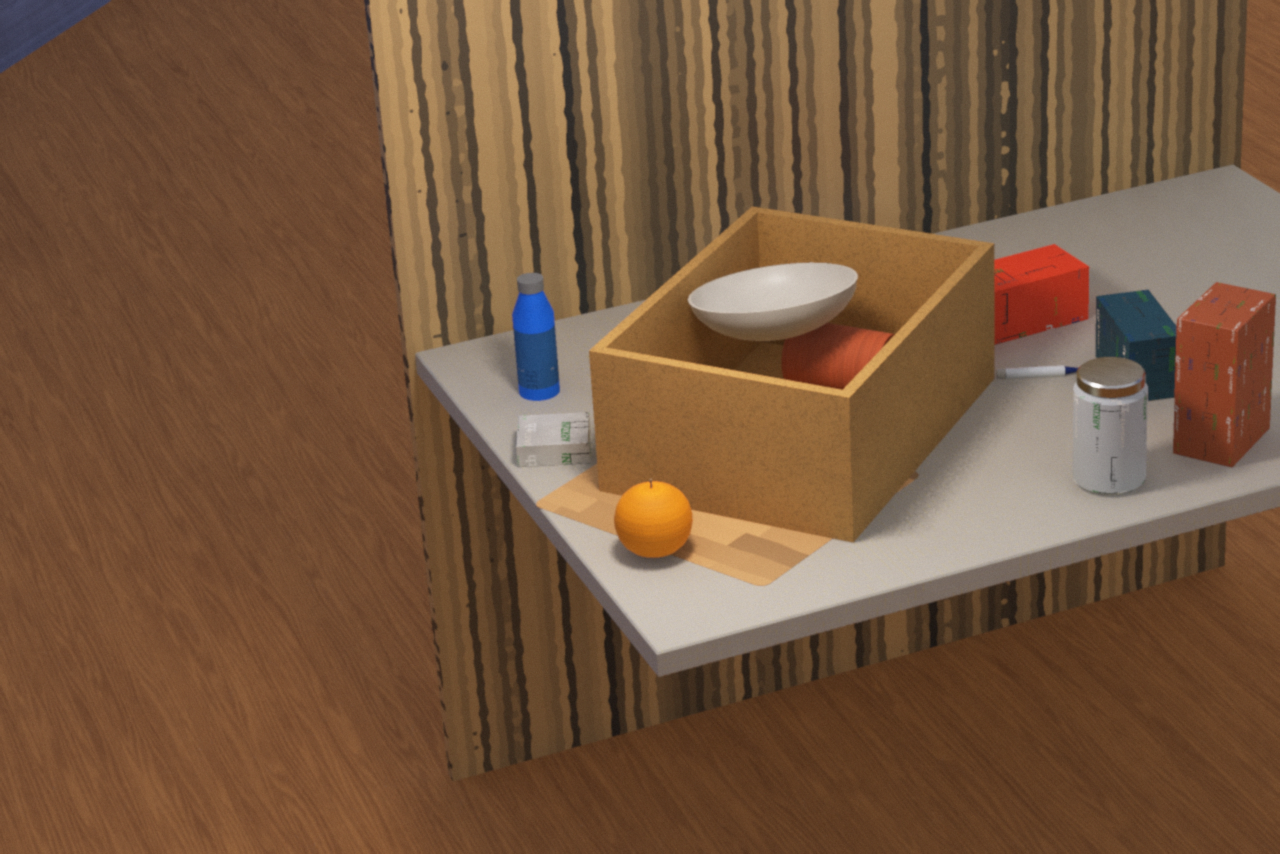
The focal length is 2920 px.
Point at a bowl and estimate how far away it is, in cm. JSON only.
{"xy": [771, 290], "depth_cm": 328.8}
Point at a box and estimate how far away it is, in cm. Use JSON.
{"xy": [1223, 374], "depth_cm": 308.1}
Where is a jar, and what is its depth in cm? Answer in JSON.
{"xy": [1110, 426], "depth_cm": 304.3}
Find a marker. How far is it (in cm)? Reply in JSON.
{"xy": [1034, 372], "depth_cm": 333.1}
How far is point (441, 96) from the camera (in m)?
3.362
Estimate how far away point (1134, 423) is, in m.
3.047
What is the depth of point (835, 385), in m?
3.213
